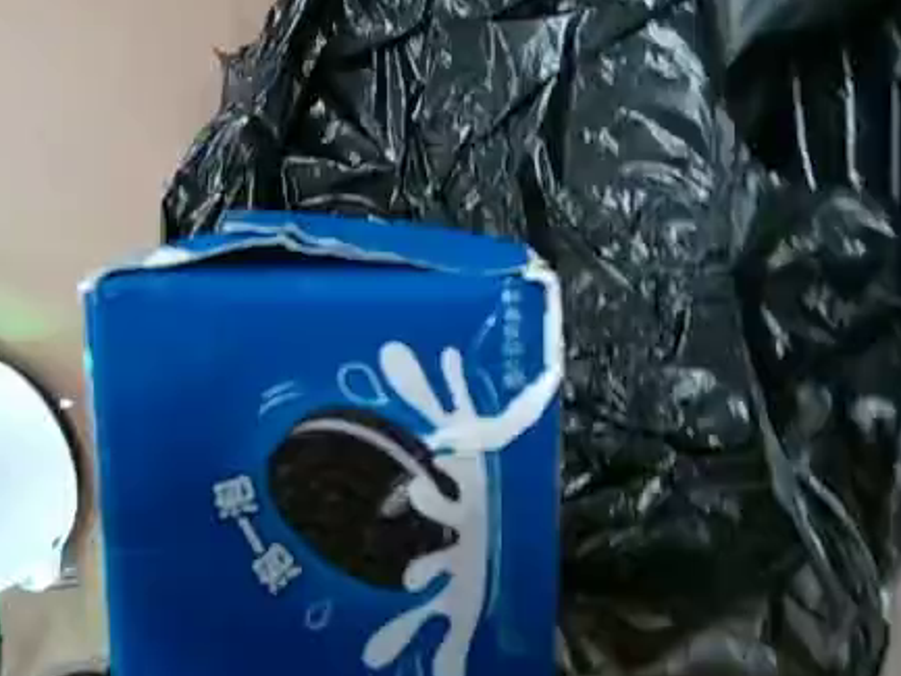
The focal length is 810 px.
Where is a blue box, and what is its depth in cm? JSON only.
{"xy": [327, 421], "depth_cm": 8.0}
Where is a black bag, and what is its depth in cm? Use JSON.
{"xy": [735, 78], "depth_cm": 20.2}
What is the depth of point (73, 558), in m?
0.557
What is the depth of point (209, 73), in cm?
39.8
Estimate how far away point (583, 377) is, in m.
0.336
